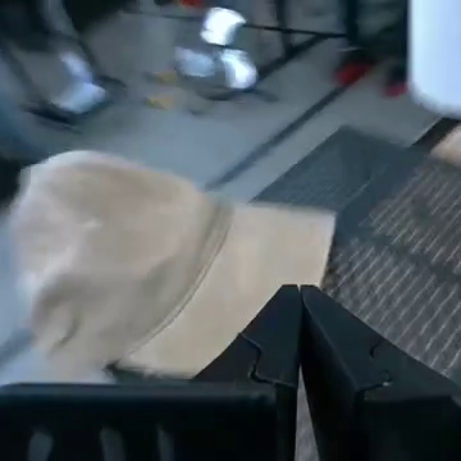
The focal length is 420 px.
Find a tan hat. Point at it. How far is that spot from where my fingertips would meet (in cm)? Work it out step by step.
Where the fingertips would meet: pixel (298, 307), depth ≈ 11.0 cm
Tan hat: pixel (158, 263), depth ≈ 27.7 cm
Ahead = object depth - fingertip depth = 27.7 - 11.0 = 16.7 cm
Right of the fingertips ≈ -7.8 cm
Down from the fingertips ≈ 0.0 cm
Total distance = √(ahead² + right² + down²) = √(16.7² + (-7.8)² + 0.0²) = 18.4 cm
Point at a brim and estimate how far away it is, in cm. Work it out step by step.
Pixel: (274, 250)
Opposite edges: (176, 373), (305, 210)
Span in pixels = √((305 - 176)² + (373 - 210)²) = 208 px
Actual span ≈ 15.1 cm
Depth = focal length × actual span / span in pixels = 420 × 15.1 / 208 = 30.5 cm
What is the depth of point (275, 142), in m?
2.205
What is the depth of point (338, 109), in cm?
229.7
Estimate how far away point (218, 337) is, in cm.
27.0
